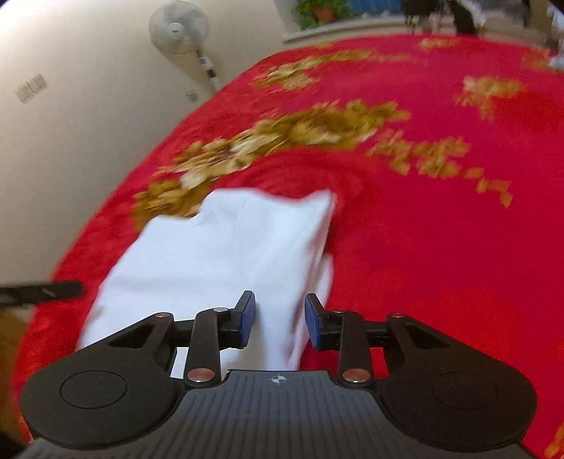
Tell which is farther away: the surface at column 249, row 24 or the surface at column 329, row 357. -> surface at column 249, row 24
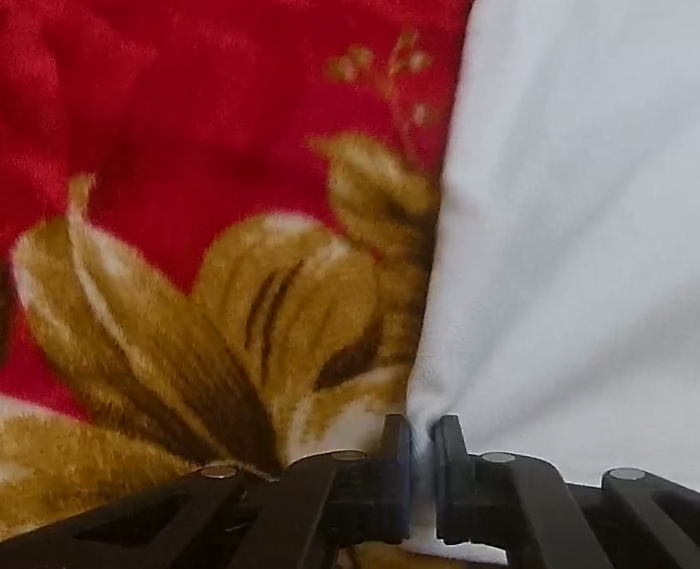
Tell which is farther away: the surface at column 242, row 229 or the surface at column 294, row 8. -> surface at column 294, row 8
